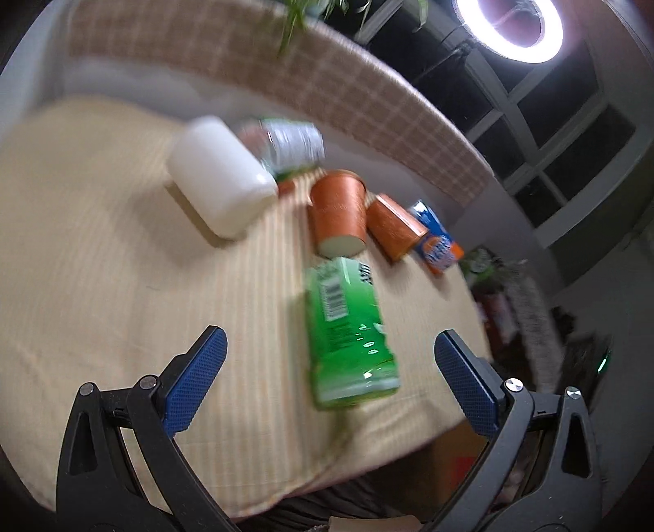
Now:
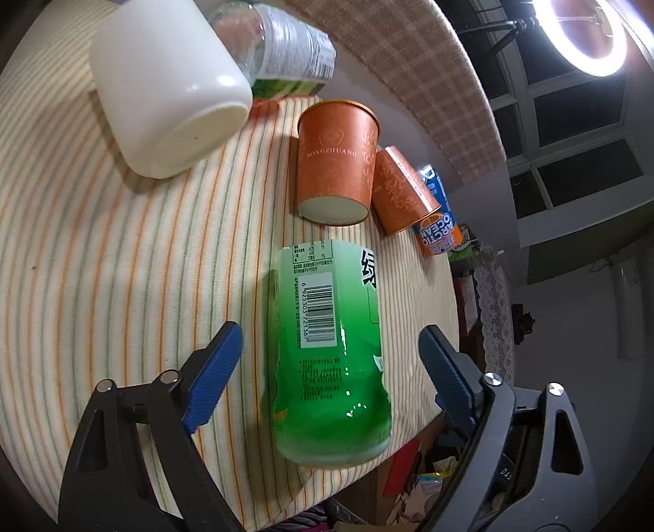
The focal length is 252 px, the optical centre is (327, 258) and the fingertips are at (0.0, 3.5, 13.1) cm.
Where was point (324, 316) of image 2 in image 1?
[338, 300]
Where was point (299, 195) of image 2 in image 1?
[318, 241]
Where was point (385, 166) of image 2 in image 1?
[379, 210]
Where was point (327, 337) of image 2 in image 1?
[341, 311]
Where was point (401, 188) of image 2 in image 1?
[393, 223]
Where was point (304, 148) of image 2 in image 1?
[316, 210]
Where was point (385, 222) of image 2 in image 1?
[390, 253]
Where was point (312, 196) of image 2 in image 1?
[325, 239]
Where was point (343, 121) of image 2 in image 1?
[337, 186]
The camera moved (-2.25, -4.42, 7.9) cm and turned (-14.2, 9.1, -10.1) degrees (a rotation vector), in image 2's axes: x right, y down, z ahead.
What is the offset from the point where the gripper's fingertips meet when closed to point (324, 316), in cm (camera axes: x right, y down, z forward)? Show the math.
Same point in image 1: (338, 300)
Lens distortion: small
Corrected for the turn = (338, 300) rotated by (14.2, -9.1, 10.1) degrees = (296, 235)
Shift in y = 235 - 316 = -81 px
Pixels from centre = 235 - 258 = -23 px
Depth = (focal length * move down - pixels from centre * move ahead) / shift = (252 * (-4.42) - (-23) * 7.9) / (-81) = (-1113.84 - (-181.7)) / (-81) = -932.14 / (-81) = 11.5 cm
Right of the camera = (x - centre x) * depth / focal length = (324 - 327) * 11.5 / 252 = -0.1 cm
Down from the camera = (y - centre y) * depth / focal length = (316 - 258) * 11.5 / 252 = 2.6 cm
From the fingertips = (right, down, depth) - fingertips = (-0.1, 2.6, 11.5) - (0.0, 3.5, 13.1) = (-0.1, -0.9, -1.6) cm
Between the fingers? maybe
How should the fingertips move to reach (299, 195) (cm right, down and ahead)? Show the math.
Same point in image 1: (318, 241)
Lens distortion: small
Corrected for the turn = (318, 241) rotated by (14.2, -9.1, 10.1) degrees = (285, 170)
Shift in y = 170 - 195 = -25 px
Pixels from centre = 170 - 258 = -88 px
Depth = (focal length * move down - pixels from centre * move ahead) / shift = (252 * (-4.42) - (-88) * 7.9) / (-25) = (-1113.84 - (-695.2)) / (-25) = -418.64 / (-25) = 16.7 cm
Right of the camera: about -1.9 cm
Down from the camera: about -4.3 cm
From the fingertips = (right, down, depth) - fingertips = (-1.9, -4.3, 16.7) - (0.0, 3.5, 13.1) = (-1.9, -7.8, 3.6) cm
Between the fingers? no
